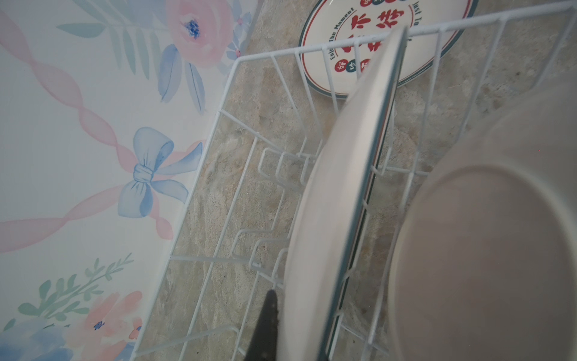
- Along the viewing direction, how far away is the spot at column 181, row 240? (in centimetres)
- 36.2 centimetres.
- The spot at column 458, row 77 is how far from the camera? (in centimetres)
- 20.9 centimetres.
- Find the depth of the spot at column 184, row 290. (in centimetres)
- 32.9 centimetres.
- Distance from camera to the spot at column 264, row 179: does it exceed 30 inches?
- No.
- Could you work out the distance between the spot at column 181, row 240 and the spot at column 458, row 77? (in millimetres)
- 442 millimetres.
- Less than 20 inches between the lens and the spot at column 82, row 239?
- Yes.
